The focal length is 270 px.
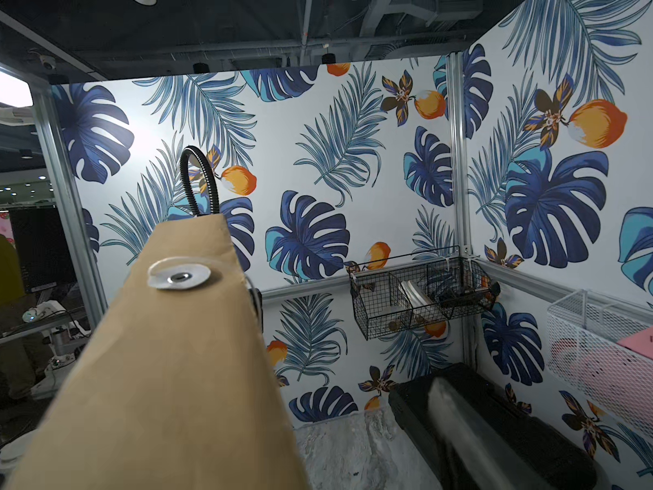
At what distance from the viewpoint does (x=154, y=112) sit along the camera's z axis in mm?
675

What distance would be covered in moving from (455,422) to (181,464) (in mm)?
70

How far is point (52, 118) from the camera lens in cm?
62.6

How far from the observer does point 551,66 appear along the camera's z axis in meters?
0.500

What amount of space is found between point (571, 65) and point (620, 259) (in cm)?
32.3

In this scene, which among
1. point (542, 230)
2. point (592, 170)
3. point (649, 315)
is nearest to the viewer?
point (649, 315)

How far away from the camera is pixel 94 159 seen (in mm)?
670

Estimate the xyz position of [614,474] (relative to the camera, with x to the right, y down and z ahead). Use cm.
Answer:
(56.3, 41.6, 52.7)

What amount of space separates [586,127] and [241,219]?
75.1 centimetres

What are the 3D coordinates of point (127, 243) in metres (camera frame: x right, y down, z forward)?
(-0.508, -0.003, 0.713)

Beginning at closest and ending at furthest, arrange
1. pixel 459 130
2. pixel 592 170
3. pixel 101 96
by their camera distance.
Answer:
1. pixel 592 170
2. pixel 101 96
3. pixel 459 130

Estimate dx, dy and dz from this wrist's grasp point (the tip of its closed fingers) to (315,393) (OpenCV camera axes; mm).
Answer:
(-36, 388, 781)

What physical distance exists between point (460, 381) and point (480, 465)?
875 millimetres

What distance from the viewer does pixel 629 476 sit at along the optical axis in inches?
19.69

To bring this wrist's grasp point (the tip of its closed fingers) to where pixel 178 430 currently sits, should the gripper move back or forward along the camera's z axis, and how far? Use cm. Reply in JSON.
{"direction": "back", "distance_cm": 5.1}

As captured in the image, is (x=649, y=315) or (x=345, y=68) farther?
(x=345, y=68)

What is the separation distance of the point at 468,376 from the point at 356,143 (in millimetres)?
717

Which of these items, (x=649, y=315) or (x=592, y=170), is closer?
(x=649, y=315)

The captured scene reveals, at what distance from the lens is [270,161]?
0.735 metres

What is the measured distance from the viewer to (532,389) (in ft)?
2.298

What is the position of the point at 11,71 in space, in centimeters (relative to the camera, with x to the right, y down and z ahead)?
(-57.5, -29.6, 50.8)

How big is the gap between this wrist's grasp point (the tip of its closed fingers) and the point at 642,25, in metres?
0.616

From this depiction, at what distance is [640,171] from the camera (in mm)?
397

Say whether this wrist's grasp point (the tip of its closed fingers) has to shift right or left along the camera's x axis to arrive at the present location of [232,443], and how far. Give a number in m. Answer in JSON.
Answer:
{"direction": "left", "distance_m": 0.018}

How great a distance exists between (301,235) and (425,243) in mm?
382

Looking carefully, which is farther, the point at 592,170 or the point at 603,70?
the point at 592,170

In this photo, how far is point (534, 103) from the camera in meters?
0.545
